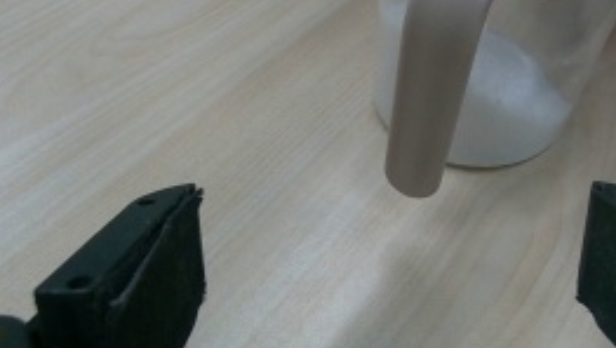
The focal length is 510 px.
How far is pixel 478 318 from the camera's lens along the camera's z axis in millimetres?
153

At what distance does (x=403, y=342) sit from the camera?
5.91 inches

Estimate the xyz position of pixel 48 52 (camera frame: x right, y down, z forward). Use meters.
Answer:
(-0.118, -0.055, 0.243)

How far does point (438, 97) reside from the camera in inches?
4.91

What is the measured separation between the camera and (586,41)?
0.495ft

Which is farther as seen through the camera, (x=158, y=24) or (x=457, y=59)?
(x=158, y=24)

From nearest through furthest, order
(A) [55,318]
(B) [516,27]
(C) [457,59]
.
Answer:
(A) [55,318]
(C) [457,59]
(B) [516,27]

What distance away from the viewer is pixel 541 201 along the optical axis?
7.02 inches

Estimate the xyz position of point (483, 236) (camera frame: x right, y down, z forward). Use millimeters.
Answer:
(60, 21, 171)

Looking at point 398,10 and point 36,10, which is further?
point 36,10

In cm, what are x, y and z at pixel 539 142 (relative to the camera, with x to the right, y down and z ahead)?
(8.6, -1.2, 18.2)

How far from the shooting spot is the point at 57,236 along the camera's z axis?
0.181 m

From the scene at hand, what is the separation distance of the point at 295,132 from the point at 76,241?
8.7 centimetres

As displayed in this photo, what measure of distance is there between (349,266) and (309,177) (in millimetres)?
40

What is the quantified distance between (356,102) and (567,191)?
0.297 feet

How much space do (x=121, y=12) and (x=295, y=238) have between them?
0.159 meters

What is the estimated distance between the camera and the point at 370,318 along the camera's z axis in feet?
0.510

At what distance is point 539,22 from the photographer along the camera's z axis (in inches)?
5.43

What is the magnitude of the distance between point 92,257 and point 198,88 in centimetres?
15.8

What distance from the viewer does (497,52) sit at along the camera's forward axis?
14.7 cm

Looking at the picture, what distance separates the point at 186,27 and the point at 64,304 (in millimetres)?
207

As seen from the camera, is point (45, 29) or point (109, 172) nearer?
point (109, 172)

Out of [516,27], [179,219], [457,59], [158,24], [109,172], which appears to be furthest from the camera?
[158,24]
